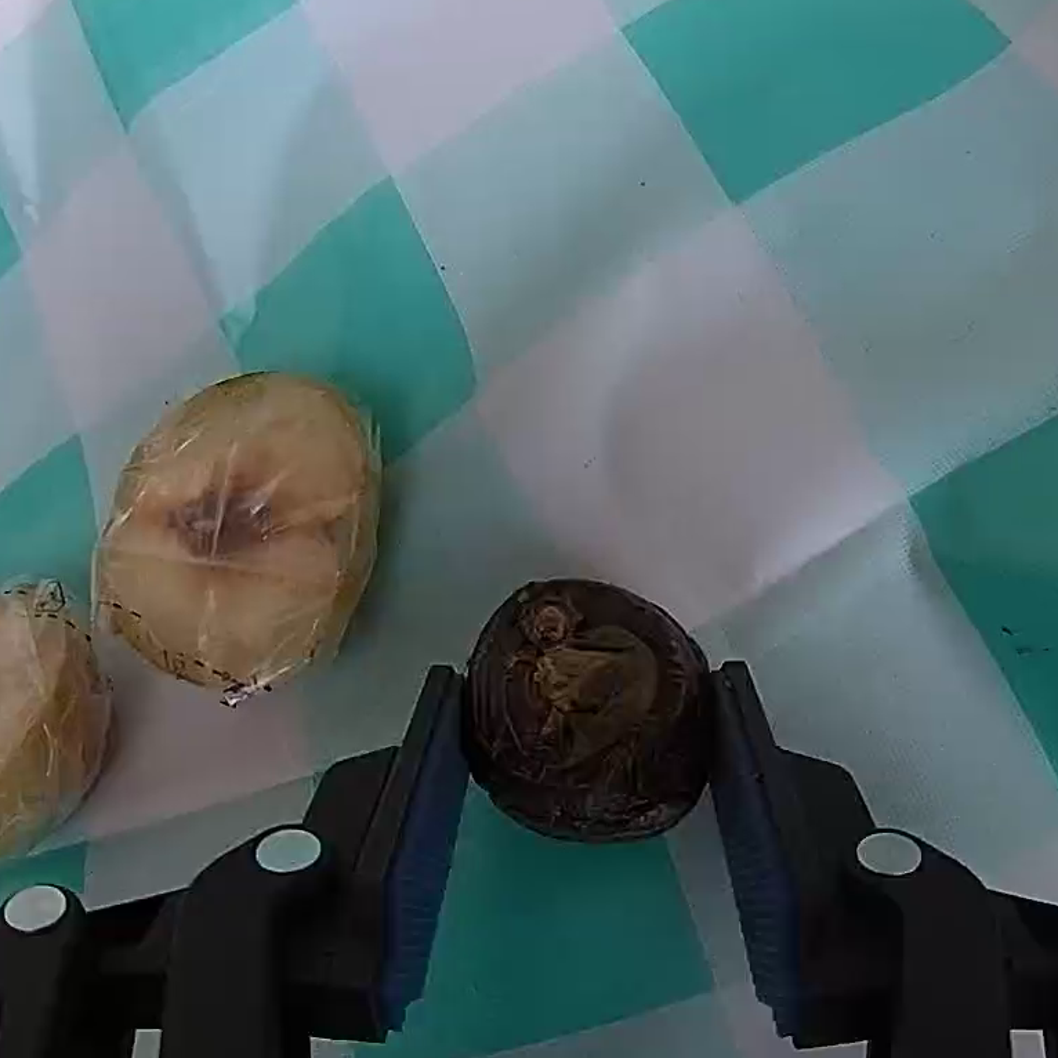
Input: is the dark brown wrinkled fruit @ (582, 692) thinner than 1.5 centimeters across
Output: No
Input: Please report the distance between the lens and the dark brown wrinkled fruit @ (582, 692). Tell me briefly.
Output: Around 10.8 centimeters.
